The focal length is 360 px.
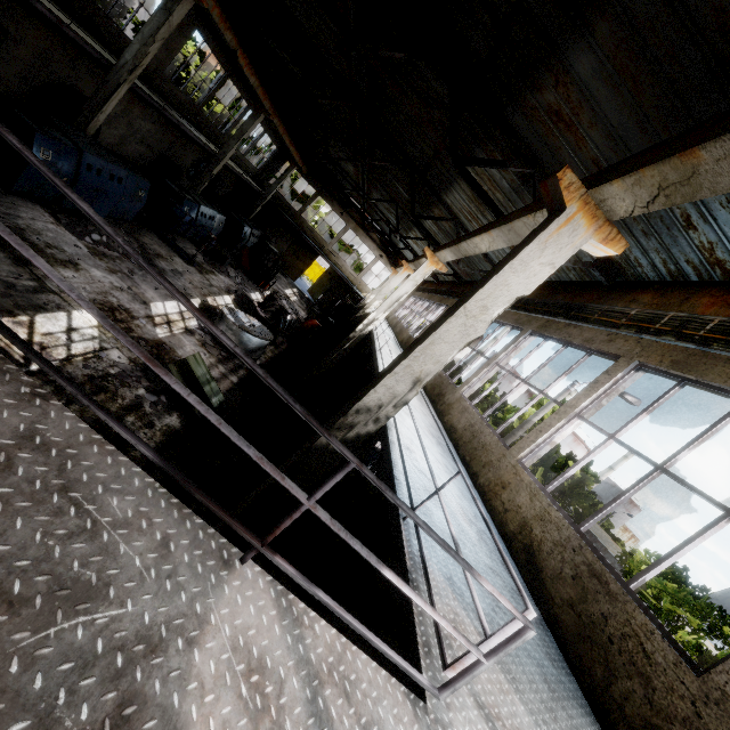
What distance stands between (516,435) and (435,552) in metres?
13.2

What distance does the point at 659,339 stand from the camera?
6.05 meters

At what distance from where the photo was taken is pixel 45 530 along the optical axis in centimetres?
107

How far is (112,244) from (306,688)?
14.2 metres

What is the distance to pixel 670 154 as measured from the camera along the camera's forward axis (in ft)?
10.3

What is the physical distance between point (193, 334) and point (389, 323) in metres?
22.6

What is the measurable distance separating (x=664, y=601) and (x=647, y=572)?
17211mm

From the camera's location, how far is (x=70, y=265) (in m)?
9.47

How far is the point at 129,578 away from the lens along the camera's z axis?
115 cm

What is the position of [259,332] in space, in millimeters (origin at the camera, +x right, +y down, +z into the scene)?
(-3878, -1195, 13414)

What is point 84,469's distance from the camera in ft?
4.26

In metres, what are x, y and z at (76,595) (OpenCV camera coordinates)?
(-0.80, 0.64, 1.02)

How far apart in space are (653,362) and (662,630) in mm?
4000

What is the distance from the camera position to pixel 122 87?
1301 cm

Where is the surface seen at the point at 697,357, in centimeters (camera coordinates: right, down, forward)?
(484, -11, 531)

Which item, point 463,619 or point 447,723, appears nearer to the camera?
point 447,723

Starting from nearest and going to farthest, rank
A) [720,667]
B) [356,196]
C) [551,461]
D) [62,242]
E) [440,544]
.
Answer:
[440,544] → [720,667] → [62,242] → [551,461] → [356,196]

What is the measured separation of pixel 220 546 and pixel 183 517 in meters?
0.20

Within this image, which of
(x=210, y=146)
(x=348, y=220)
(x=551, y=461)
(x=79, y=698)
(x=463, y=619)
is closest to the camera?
(x=79, y=698)

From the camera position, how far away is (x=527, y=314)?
1111 cm

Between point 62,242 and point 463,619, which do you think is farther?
point 62,242

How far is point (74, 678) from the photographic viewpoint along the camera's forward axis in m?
0.89

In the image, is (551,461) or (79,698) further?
(551,461)
